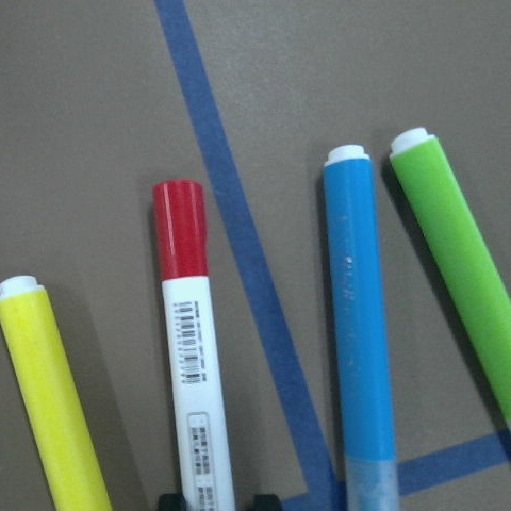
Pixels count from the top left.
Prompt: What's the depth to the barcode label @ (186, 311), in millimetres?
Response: 150 millimetres

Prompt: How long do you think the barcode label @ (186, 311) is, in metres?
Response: 0.024 metres

